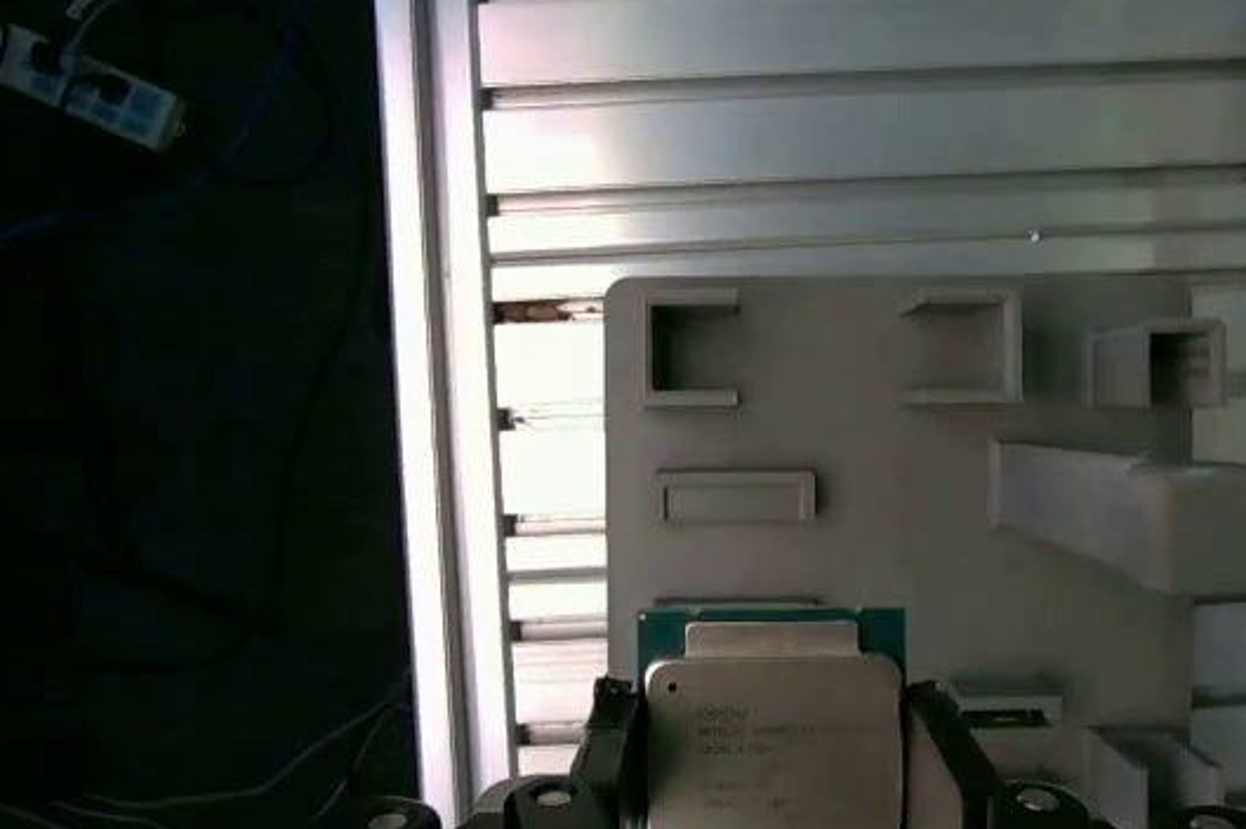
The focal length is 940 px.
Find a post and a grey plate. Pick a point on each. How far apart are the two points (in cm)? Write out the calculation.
Post: pixel (1124, 507), depth ≈ 22.0 cm
Grey plate: pixel (912, 542), depth ≈ 34.3 cm
Gap across the image ≈ 3.5 cm
Depth gap = 34.3 − 22.0 = 12.3 cm
Total distance = √(gap across the image² + depth gap²) = √(3.5² + 12.3²) = 12.8 cm
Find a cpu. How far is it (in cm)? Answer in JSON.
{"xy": [778, 768], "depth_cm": 15.1}
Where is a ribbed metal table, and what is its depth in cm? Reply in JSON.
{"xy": [912, 118], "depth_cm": 34.5}
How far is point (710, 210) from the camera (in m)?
0.345
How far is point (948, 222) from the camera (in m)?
0.347
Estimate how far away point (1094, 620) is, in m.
0.347
